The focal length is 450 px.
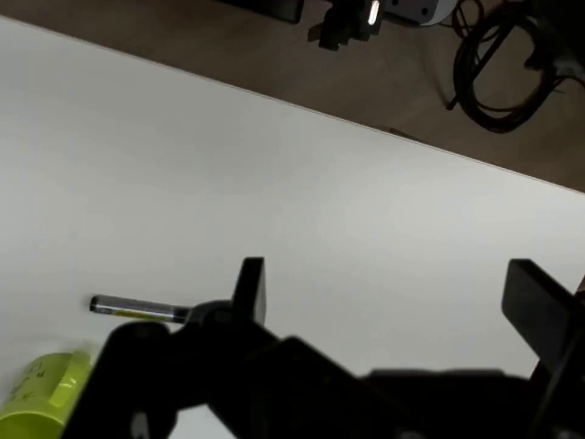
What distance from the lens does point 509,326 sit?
24.22 inches

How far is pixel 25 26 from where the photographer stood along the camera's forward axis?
41.1 cm

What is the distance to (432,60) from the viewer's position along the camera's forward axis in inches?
49.11

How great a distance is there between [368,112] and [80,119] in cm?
95.0

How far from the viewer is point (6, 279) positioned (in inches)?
19.17

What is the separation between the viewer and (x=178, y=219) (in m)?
0.49

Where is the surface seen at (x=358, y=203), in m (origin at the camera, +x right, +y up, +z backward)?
(0.076, 0.018, -0.517)

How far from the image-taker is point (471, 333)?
609 millimetres

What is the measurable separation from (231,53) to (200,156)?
30.73 inches

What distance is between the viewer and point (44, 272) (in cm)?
49.0

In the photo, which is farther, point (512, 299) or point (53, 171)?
point (53, 171)

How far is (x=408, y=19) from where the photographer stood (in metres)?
0.42

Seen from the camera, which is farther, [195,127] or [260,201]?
[260,201]

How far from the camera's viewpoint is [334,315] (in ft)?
1.85

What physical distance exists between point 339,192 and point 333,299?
0.14 metres

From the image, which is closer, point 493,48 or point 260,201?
point 260,201

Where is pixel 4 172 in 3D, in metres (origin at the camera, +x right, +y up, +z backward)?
(-0.284, 0.046, -0.450)

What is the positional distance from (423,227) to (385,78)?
816 millimetres

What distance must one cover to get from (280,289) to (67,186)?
0.26 metres

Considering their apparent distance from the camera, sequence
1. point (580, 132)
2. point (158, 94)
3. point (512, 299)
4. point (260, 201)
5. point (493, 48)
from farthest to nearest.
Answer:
1. point (580, 132)
2. point (493, 48)
3. point (260, 201)
4. point (158, 94)
5. point (512, 299)

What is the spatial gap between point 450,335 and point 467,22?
0.97 m

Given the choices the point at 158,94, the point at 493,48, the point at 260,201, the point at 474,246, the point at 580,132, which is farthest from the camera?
the point at 580,132

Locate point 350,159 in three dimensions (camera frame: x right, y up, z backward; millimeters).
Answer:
(64, 67, -498)
